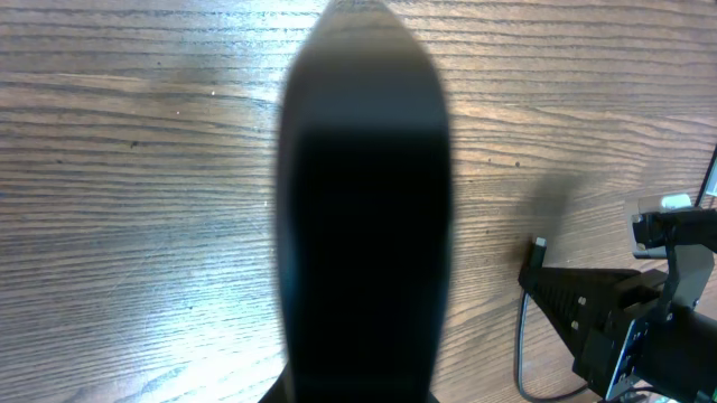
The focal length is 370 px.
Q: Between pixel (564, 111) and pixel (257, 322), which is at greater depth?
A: pixel (564, 111)
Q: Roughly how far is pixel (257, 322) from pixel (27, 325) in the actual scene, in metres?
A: 0.113 m
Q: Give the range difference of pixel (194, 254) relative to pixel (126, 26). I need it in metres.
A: 0.042 m
